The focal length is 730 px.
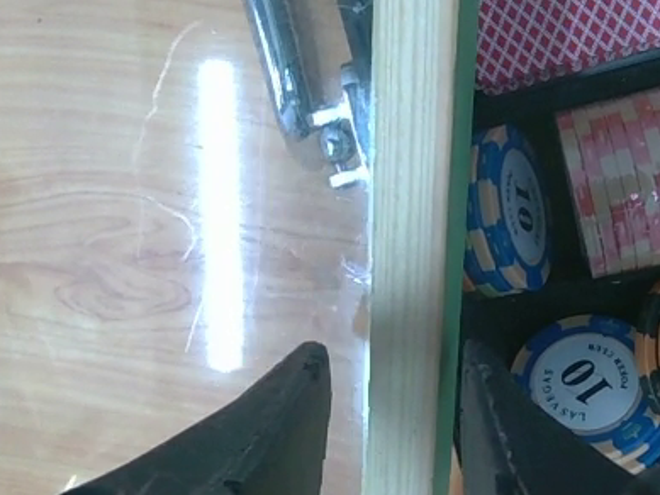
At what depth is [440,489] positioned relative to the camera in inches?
5.76

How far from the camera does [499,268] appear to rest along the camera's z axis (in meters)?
0.159

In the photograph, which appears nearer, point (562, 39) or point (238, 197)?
point (562, 39)

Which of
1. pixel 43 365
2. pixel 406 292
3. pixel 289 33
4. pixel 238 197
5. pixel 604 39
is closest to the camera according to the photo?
pixel 406 292

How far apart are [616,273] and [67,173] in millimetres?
165

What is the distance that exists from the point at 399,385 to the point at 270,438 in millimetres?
49

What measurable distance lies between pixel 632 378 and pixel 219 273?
0.404 feet

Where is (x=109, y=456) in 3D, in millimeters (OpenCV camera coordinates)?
(-73, 70, 251)

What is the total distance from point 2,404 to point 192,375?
0.235 feet

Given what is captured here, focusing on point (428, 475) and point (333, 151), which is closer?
point (428, 475)

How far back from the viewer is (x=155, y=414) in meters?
0.243

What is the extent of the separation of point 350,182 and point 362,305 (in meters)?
0.053

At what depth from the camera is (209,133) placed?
21.9cm

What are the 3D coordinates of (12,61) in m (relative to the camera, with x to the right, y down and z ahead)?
(-0.094, -0.055, 0.232)

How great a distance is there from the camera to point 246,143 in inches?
8.51

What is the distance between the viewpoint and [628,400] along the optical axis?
0.548 feet

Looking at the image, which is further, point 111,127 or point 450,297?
point 111,127

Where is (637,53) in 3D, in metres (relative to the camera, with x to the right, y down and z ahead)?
(0.072, -0.045, 0.164)

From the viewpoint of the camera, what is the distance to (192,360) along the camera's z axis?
0.235 m

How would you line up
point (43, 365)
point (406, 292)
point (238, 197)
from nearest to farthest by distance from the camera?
point (406, 292), point (238, 197), point (43, 365)

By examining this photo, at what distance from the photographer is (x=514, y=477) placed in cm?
7.7

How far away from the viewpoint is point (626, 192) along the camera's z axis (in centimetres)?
14.4

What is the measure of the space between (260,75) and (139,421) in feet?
0.389
